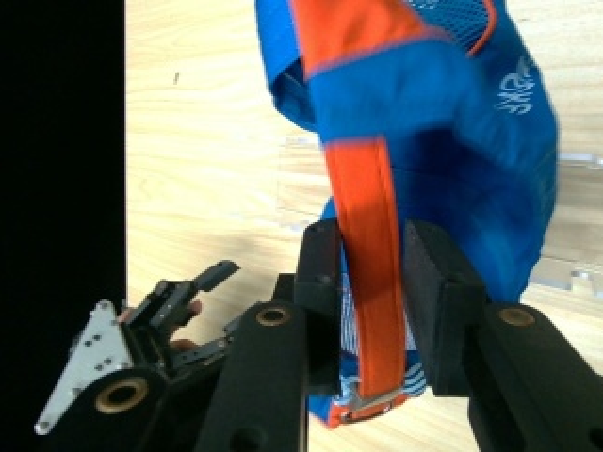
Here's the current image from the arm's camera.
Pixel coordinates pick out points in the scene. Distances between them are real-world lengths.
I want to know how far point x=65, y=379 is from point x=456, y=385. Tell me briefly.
Somewhere around 300 mm.
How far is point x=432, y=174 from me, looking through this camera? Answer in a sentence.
Point x=432, y=174 sits about 134 mm away.
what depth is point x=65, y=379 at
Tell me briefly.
295 mm.
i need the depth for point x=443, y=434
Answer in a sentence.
I'd estimate 312 mm.
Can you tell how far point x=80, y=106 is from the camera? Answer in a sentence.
The camera is 638 mm from point x=80, y=106.
